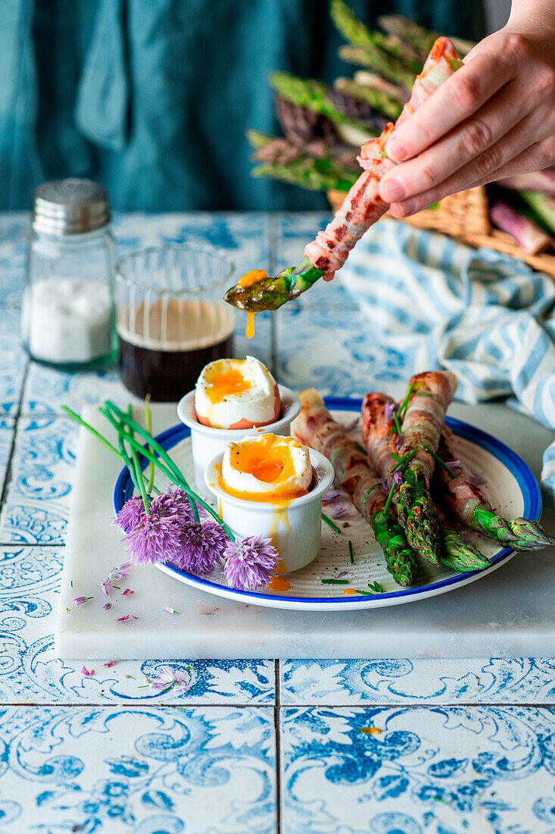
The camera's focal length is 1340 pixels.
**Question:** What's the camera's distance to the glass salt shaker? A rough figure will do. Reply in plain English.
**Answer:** About 95 centimetres.

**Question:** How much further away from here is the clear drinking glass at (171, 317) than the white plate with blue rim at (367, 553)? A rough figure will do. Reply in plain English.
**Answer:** The clear drinking glass at (171, 317) sits 16 centimetres further back.

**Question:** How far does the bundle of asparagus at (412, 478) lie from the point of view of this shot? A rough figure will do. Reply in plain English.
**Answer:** Depth: 71 centimetres.

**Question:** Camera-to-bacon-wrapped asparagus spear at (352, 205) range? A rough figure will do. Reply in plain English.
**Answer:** Its depth is about 69 centimetres.

